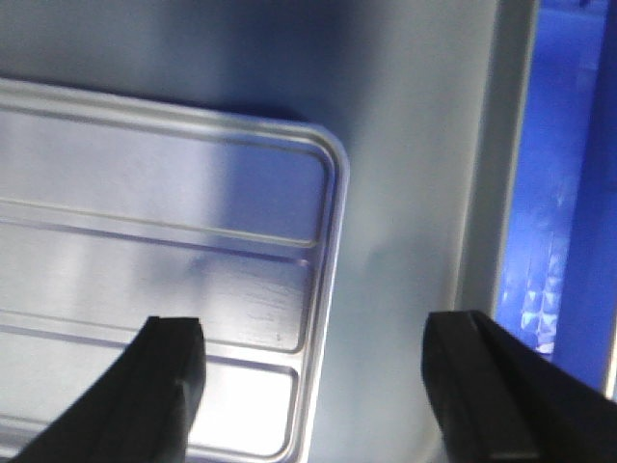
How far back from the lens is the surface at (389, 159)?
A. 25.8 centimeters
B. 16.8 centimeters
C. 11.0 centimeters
B. 16.8 centimeters
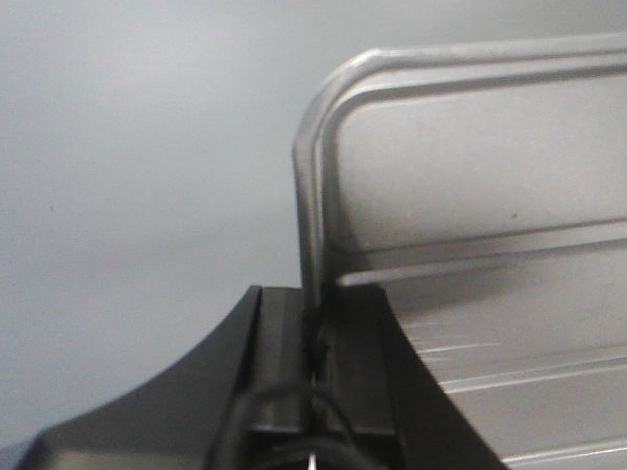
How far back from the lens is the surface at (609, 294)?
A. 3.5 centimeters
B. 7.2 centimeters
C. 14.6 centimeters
C. 14.6 centimeters
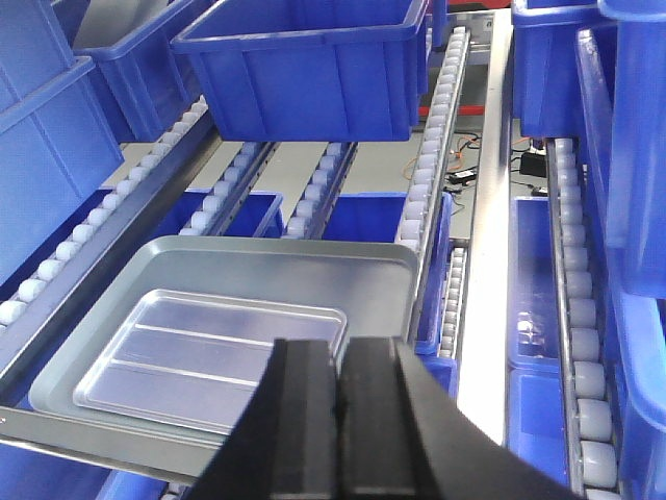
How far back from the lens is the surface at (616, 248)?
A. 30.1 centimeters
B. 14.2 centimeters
A. 30.1 centimeters
